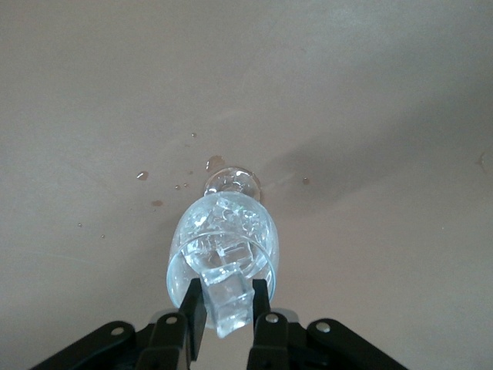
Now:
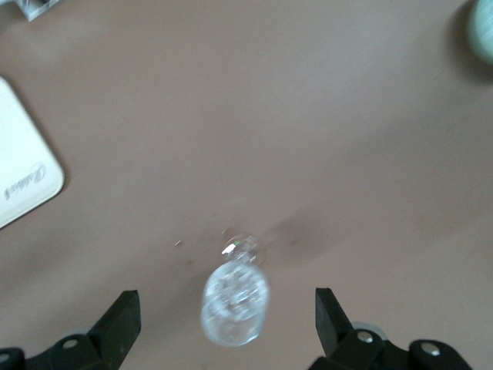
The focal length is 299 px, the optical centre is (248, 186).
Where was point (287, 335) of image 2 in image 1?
[284, 304]
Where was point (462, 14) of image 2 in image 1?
out of view
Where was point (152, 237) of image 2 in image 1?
[104, 164]
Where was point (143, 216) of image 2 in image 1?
[92, 132]
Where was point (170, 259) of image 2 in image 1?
[130, 196]
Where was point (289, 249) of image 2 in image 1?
[297, 191]
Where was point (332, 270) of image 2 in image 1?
[352, 223]
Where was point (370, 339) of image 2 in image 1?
on the gripper
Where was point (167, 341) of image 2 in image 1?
[124, 307]
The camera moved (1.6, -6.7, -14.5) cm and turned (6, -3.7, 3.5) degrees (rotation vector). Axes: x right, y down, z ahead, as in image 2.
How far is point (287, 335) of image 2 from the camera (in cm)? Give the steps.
In image 1: (284, 304)
Lens distortion: small
With the camera's turn undone = (284, 304) rotated by (-6, 3.7, -3.5) degrees = (315, 340)
Disparity in x = 315 - 287 = 28 px
Pixels from centre = 315 - 248 = 67 px
Depth = (focal length * move right - pixels from centre * move ahead) / disparity = (299 * 1.6 - 67 * (-14.5)) / 28 = (478.4 - (-971.5)) / 28 = 1449.9 / 28 = 51.8 cm
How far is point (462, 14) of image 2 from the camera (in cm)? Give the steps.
In image 1: out of view, so can't triangulate
Depth ~ 44.1 cm
